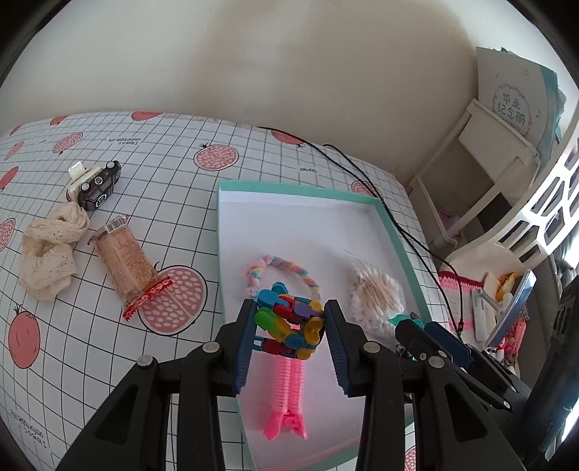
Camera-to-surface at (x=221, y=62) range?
about 11.5 inches
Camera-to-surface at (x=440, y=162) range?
about 17.6 inches
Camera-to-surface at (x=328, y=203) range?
about 11.5 inches
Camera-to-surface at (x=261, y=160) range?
about 12.3 inches
